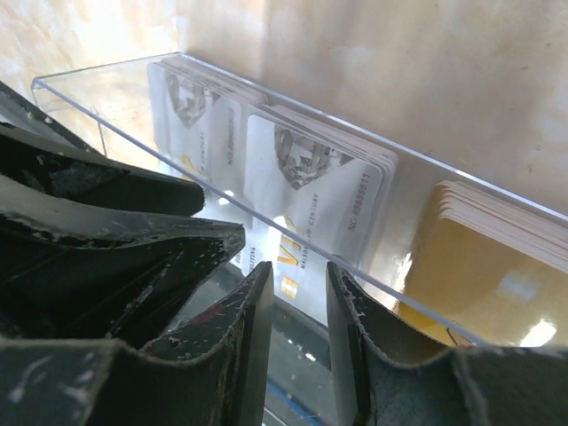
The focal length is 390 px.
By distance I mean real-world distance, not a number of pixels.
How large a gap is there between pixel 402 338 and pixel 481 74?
7.8 cm

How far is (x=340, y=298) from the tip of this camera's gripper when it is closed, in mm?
46

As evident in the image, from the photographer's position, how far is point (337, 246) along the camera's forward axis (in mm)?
143

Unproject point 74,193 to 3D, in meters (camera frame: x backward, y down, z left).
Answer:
(-0.134, -0.006, 0.071)

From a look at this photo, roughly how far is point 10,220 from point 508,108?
12.3 centimetres

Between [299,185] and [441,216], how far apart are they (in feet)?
0.177

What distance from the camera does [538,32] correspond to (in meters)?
0.092

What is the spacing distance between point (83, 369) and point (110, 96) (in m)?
0.228

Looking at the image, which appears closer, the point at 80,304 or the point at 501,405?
the point at 501,405

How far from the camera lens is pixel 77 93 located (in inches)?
9.91

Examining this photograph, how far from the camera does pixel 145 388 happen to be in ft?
0.132

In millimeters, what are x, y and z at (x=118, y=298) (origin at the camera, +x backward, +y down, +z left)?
(-122, 27, 51)

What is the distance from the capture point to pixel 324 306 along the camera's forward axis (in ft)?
0.537

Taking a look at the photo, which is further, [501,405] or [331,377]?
[331,377]

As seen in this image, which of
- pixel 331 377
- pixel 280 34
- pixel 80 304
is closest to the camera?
pixel 80 304

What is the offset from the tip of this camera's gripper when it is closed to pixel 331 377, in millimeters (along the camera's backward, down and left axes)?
(-75, 76, -22)

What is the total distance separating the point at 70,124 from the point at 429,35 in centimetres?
25.7

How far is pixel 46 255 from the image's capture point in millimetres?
97

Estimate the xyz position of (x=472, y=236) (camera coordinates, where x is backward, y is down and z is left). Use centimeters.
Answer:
(-10.0, 0.6, -5.1)

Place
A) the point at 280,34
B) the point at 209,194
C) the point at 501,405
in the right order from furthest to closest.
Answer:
1. the point at 209,194
2. the point at 280,34
3. the point at 501,405

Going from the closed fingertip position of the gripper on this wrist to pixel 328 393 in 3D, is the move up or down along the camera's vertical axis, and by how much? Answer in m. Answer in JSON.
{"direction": "down", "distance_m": 0.090}

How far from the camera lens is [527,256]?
9.3 centimetres

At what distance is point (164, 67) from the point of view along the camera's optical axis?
0.531 ft

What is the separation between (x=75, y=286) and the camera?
10.9 centimetres

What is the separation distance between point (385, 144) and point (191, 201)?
8.9 centimetres

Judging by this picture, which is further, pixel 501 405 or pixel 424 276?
pixel 424 276

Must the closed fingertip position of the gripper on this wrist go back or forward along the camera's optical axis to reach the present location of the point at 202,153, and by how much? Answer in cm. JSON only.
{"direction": "forward", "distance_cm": 2.1}
